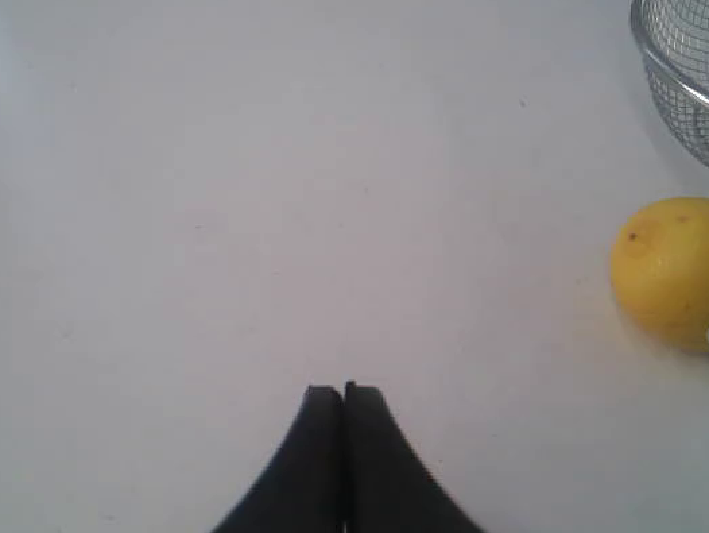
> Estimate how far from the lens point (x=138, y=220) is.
Estimated at 32.2 cm.
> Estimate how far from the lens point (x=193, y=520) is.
Estimated at 22.0 cm.
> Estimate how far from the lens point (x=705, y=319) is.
Estimated at 24.0 cm.
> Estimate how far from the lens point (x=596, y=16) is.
Estimated at 47.5 cm.
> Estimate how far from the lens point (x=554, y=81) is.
Estimated at 41.6 cm.
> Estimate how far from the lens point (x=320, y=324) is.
Estimated at 27.8 cm.
